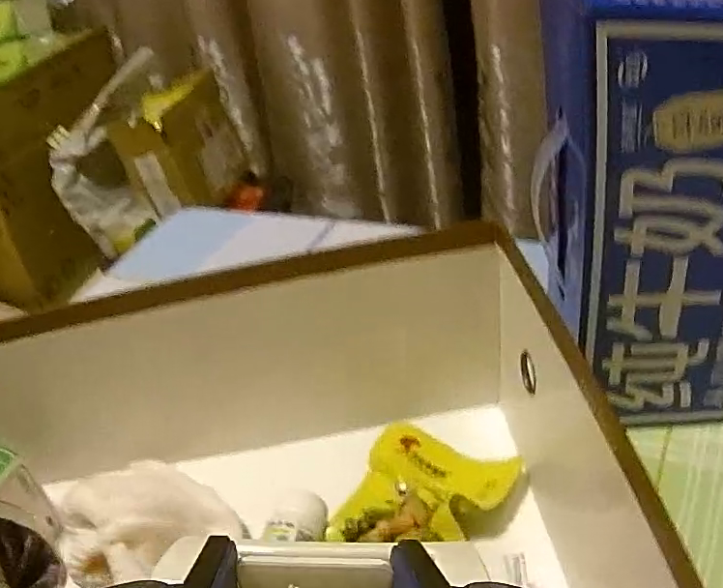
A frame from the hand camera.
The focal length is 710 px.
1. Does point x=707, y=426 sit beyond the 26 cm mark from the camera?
Yes.
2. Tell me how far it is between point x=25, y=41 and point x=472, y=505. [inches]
Roughly 50 in.
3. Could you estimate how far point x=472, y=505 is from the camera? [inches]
Around 12 in.
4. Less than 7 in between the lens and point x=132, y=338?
No.
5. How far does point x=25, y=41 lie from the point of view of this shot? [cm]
It's 122 cm away.
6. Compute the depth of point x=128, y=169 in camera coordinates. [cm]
It's 107 cm away.
